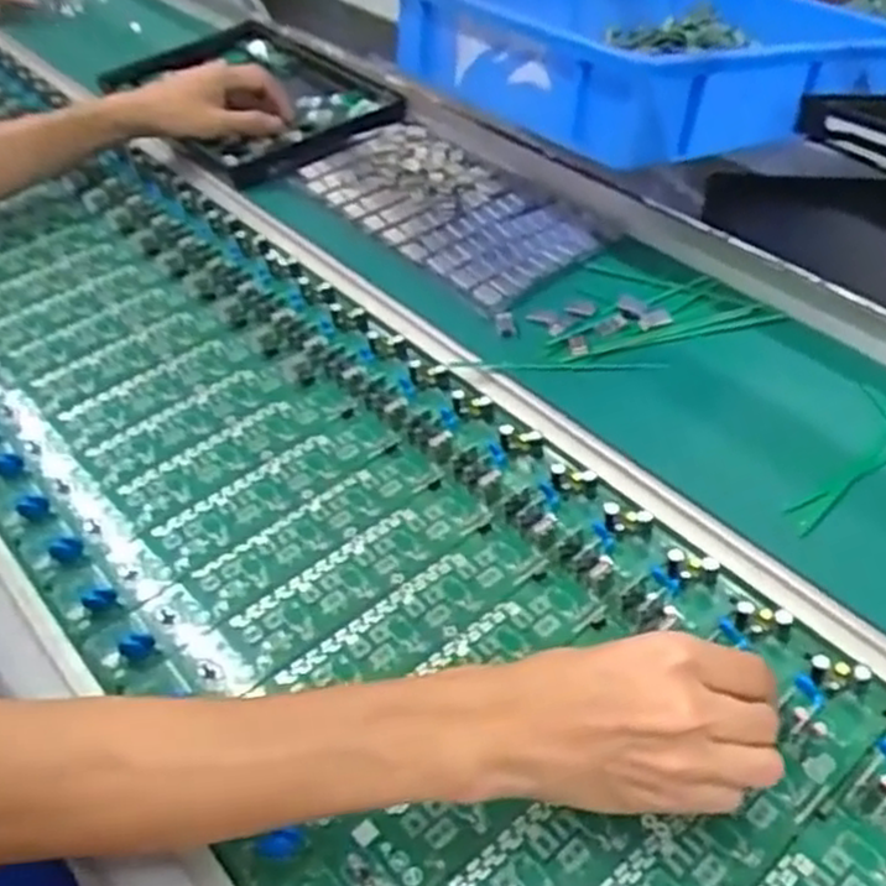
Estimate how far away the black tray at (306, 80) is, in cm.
92.6
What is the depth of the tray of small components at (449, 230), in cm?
77.1
